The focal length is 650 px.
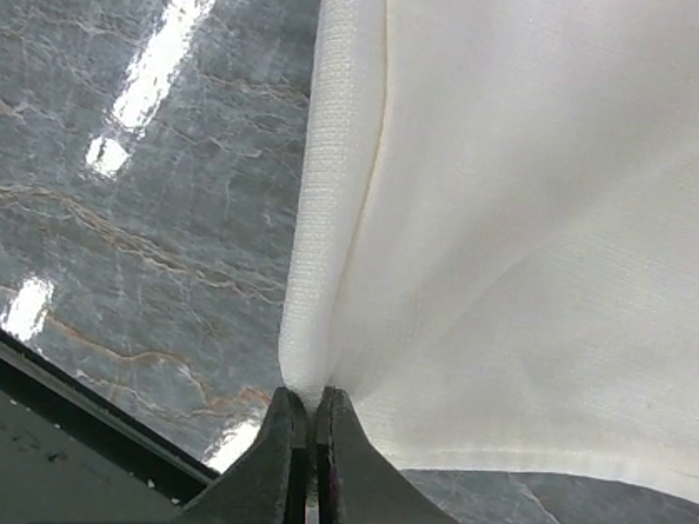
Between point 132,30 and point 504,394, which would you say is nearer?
point 132,30

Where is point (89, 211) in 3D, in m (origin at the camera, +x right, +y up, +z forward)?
(-0.083, 0.016, 0.207)

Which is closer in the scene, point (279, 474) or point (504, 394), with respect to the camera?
point (279, 474)

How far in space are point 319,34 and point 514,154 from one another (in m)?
0.06

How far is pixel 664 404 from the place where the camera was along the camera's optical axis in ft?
0.68

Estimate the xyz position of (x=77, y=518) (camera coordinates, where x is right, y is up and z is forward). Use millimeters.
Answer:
(-112, -106, 257)

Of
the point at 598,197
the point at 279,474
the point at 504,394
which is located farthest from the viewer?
the point at 504,394

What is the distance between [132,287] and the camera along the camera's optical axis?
0.22 metres

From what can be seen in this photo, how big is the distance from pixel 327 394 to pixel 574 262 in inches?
3.58

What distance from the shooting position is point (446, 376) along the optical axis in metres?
0.21

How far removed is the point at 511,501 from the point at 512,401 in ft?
0.16

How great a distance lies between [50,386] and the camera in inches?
9.30

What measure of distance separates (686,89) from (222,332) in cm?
15.1

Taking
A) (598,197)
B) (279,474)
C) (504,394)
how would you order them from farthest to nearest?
(504,394) → (598,197) → (279,474)

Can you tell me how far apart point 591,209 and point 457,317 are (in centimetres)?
4.8

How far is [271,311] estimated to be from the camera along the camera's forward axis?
0.700ft

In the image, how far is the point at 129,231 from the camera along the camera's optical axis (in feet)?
0.68

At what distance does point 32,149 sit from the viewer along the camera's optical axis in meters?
0.20

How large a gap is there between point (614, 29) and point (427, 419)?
12.6cm

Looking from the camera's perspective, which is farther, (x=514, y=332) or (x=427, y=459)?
(x=427, y=459)

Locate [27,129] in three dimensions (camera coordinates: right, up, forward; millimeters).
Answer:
(-99, 41, 199)

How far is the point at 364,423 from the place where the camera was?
0.22m

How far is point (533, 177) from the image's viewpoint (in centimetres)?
17.6
